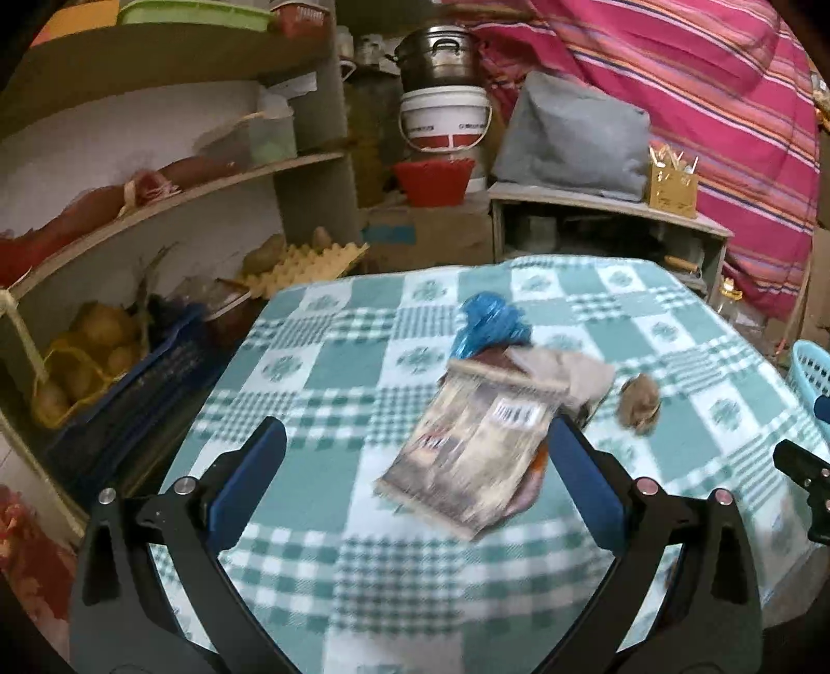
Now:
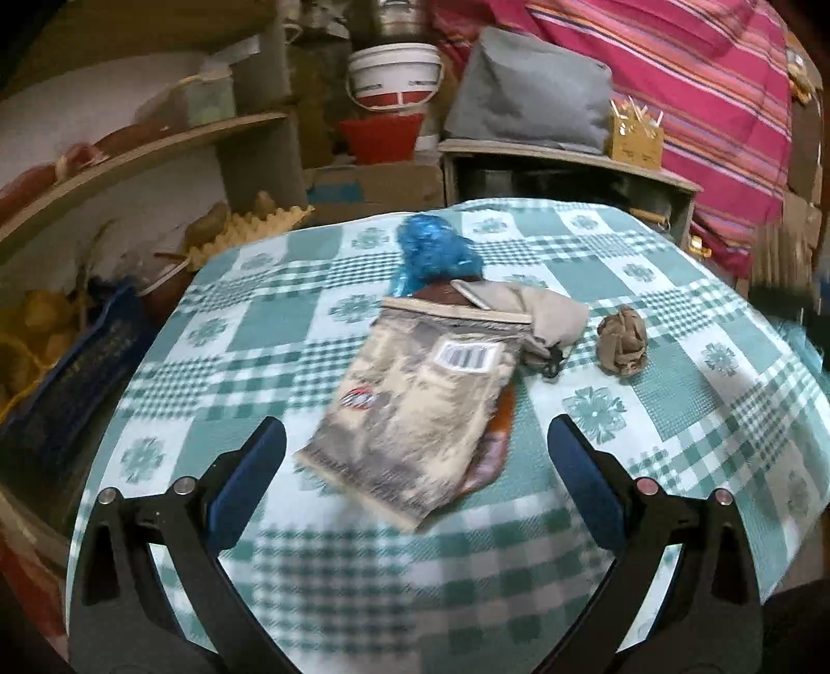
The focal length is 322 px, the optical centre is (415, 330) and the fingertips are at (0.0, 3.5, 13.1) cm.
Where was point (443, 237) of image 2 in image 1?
[502, 312]
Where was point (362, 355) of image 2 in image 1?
[432, 407]
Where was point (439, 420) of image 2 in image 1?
[493, 461]
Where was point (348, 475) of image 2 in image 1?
[419, 499]
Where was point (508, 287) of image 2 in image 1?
[550, 352]
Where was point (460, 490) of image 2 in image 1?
[504, 513]
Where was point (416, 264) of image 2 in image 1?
[478, 333]
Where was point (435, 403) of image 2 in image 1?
[491, 448]
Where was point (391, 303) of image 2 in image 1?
[456, 366]
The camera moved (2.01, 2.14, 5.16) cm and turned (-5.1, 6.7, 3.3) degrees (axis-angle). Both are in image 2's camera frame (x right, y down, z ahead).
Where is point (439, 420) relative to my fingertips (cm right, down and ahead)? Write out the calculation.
In image 1: (493, 461)
Lens distortion: too large to triangulate
Depth by eye ~ 14.7 cm
Right of the camera ~ 1.1 cm
Down from the camera ~ 4.3 cm
Offset = (right, down, depth) - fingertips = (1.1, 4.3, 14.7) - (0.0, 3.5, 13.1) = (1.1, 0.8, 1.6) cm
Between the fingers? maybe
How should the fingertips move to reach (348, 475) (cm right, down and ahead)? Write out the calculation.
In image 1: (419, 499)
Lens distortion: too large to triangulate
Depth by eye ~ 14.6 cm
Right of the camera ~ -3.3 cm
Down from the camera ~ 7.2 cm
Offset = (right, down, depth) - fingertips = (-3.3, 7.2, 14.6) - (0.0, 3.5, 13.1) = (-3.3, 3.7, 1.5) cm
Between the fingers? no
